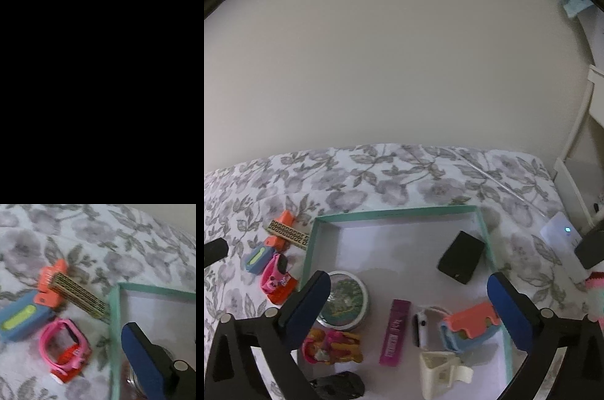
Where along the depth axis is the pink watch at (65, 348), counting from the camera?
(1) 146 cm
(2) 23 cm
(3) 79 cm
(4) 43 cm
2
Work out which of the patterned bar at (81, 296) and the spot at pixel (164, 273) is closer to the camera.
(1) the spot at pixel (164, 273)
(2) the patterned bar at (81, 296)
2
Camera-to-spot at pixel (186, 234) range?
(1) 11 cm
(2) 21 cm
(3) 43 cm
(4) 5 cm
3
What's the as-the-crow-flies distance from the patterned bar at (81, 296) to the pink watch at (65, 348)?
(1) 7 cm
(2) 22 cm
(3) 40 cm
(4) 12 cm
1
